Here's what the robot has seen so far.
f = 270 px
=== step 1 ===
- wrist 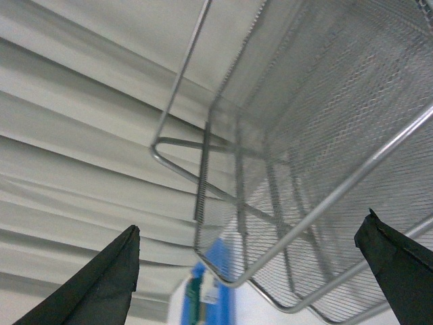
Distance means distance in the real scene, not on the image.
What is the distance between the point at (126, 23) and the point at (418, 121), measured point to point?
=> about 39.4 cm
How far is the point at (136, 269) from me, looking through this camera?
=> about 9.4 cm
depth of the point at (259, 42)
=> about 41.9 cm
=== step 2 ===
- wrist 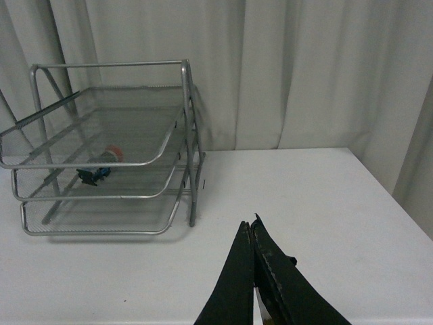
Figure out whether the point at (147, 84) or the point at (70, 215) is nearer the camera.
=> the point at (70, 215)
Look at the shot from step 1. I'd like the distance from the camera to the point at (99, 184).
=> about 58.7 cm
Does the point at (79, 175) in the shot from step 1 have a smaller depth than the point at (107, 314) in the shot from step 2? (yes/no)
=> no
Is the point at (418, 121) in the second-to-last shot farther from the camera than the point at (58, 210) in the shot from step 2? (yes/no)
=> no
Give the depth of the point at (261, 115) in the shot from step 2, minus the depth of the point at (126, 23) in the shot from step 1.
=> 29.1 cm
